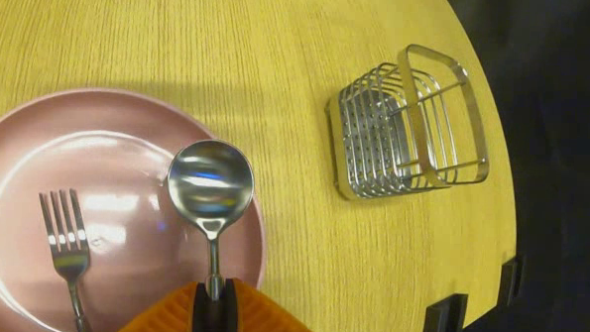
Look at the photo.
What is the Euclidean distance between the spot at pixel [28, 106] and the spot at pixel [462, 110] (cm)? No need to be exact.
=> 44cm
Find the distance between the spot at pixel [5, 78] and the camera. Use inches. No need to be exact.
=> 6in
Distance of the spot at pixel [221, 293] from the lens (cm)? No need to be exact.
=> 13cm
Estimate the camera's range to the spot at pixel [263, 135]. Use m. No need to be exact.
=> 0.24m
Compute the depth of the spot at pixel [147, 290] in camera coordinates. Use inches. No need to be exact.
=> 7in
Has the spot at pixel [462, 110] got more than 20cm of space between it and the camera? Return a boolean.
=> True
